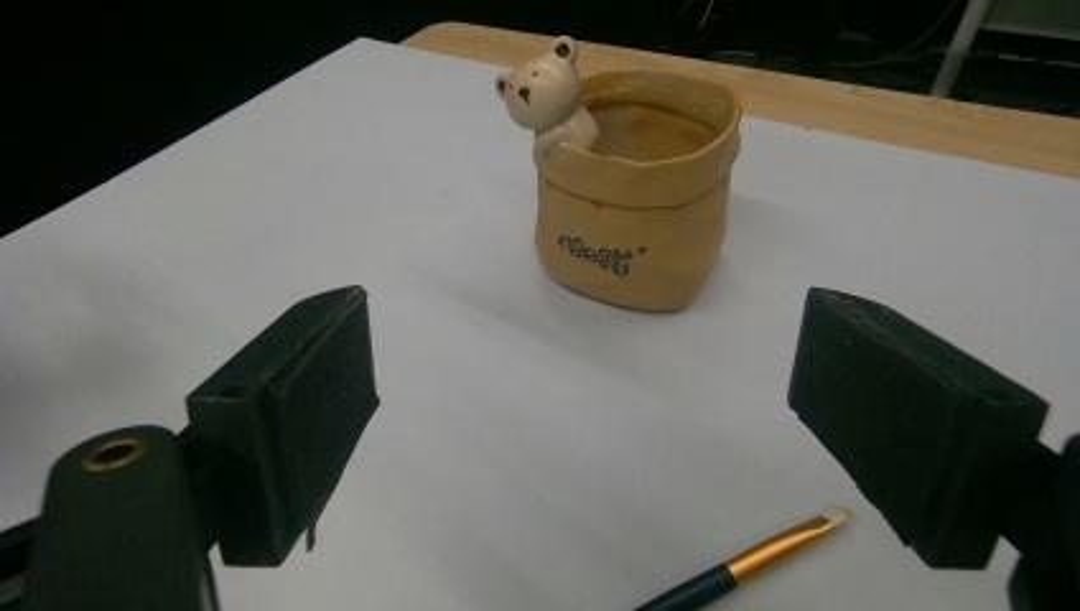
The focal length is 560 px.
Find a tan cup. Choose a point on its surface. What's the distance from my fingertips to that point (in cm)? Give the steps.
Where the fingertips would meet: at (582, 337), depth ≈ 11.2 cm
Tan cup: at (632, 212), depth ≈ 19.8 cm
Forward = object depth - fingertip depth = 19.8 - 11.2 = 8.6 cm
Right of the fingertips ≈ 2.5 cm
Down from the fingertips ≈ -4.0 cm
Straight-line distance = √(forward² + right² + down²) = √(8.6² + 2.5² + (-4.0)²) = 9.8 cm
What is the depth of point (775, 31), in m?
1.460
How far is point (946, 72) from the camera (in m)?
1.264
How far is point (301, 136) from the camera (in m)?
0.394
